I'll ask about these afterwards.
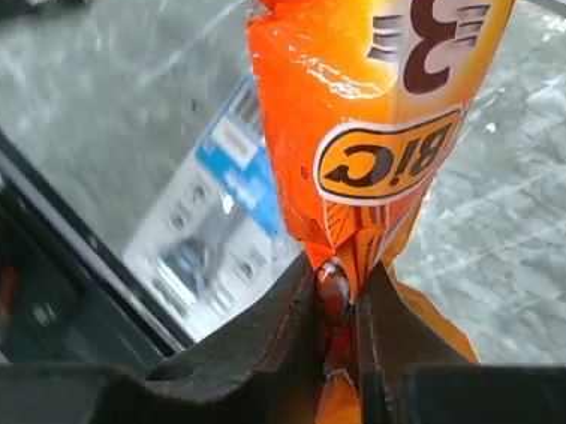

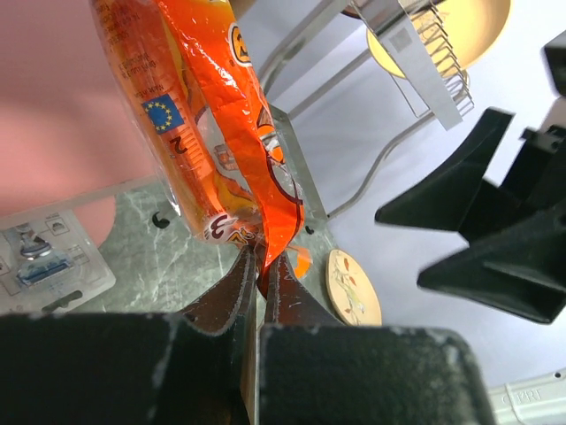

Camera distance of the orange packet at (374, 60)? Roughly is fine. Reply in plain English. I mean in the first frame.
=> The orange packet at (374, 60) is at a depth of 9 centimeters.
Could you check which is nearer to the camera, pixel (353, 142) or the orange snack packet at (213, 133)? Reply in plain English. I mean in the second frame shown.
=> Comparing pixel (353, 142) with the orange snack packet at (213, 133), the nearer to the camera is the orange snack packet at (213, 133).
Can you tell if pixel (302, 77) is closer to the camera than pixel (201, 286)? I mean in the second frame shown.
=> No
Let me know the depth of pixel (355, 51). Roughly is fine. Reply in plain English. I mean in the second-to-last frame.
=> Pixel (355, 51) lies at roughly 9 centimeters from the camera.
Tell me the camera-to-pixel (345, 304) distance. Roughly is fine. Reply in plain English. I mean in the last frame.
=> From where the picture was taken, pixel (345, 304) is about 71 centimeters away.
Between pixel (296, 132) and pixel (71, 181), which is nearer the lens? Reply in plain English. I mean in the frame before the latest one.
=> Of pixel (71, 181) and pixel (296, 132), nearest the camera position is pixel (296, 132).
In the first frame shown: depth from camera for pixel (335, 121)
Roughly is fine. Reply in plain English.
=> The camera is separated from pixel (335, 121) by 10 centimeters.
